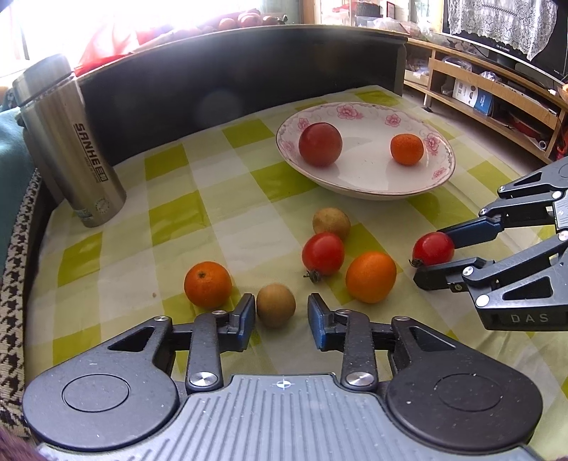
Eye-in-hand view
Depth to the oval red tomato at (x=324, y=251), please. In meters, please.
The camera is 0.172 m from the oval red tomato at (x=324, y=251).
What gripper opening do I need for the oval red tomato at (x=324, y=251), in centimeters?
About 2.9 cm, judging by the image.
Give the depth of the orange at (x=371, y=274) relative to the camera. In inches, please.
The camera is 6.1 in from the orange at (x=371, y=274).
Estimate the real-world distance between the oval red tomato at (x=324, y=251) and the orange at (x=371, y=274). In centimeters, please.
Around 3.5 cm.
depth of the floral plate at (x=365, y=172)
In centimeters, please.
Roughly 24.7 cm from the viewpoint.
